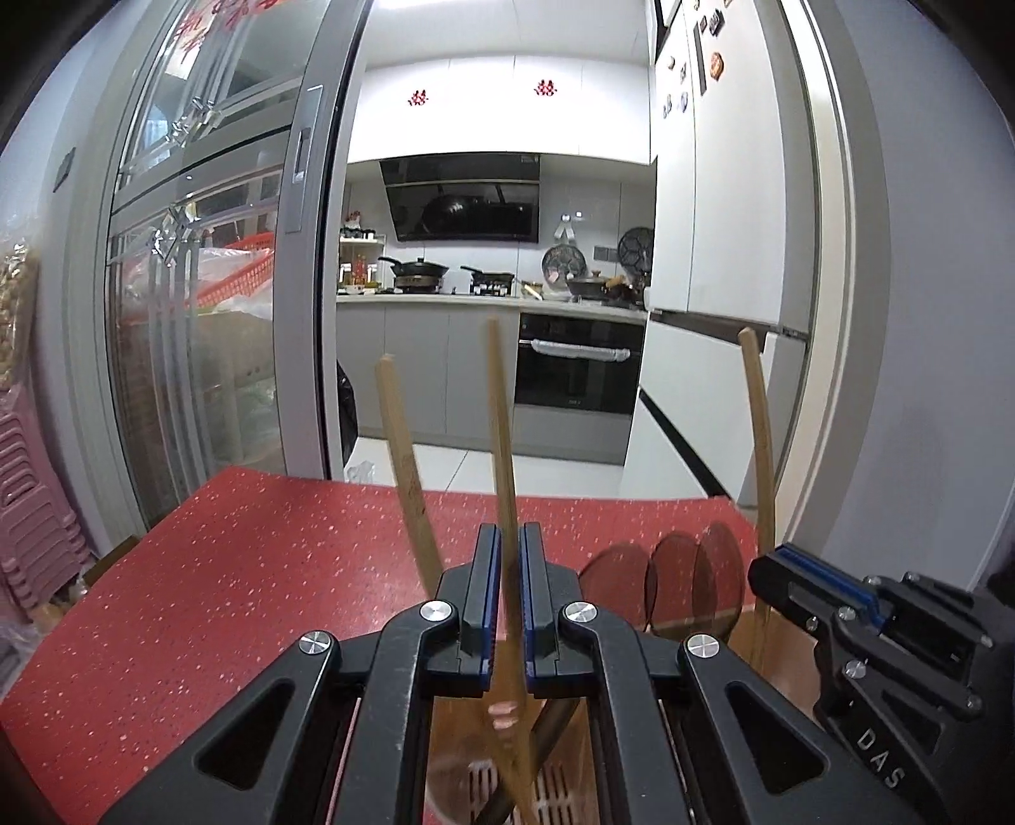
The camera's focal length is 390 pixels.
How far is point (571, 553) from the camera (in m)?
0.39
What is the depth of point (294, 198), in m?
0.37
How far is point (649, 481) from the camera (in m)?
1.07
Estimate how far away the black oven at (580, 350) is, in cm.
187.7
